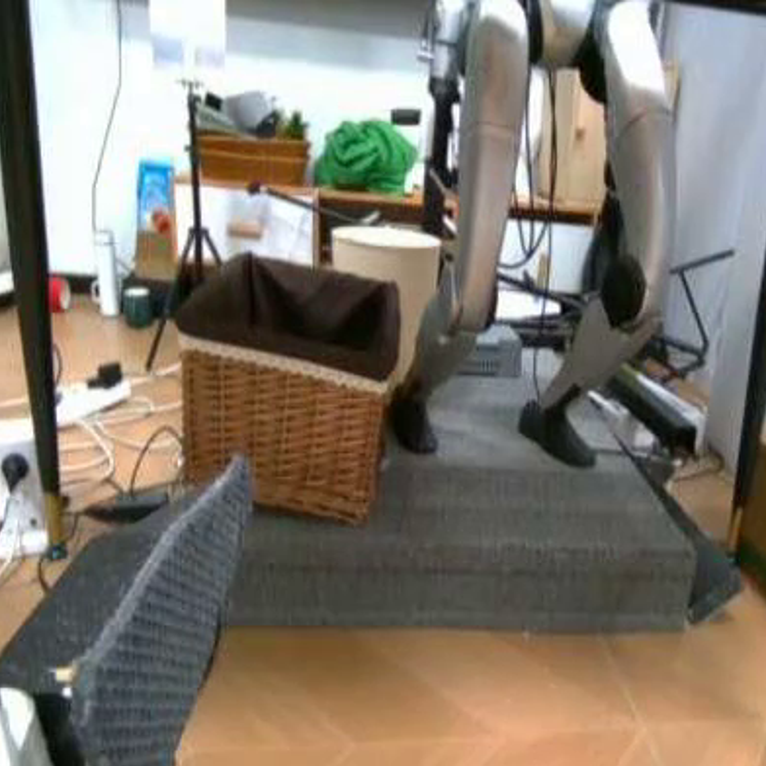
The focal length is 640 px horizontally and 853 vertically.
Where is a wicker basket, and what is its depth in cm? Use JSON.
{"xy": [299, 419], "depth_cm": 95.4}
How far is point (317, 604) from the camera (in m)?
0.976
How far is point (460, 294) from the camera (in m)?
1.037
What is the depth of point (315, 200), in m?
2.166
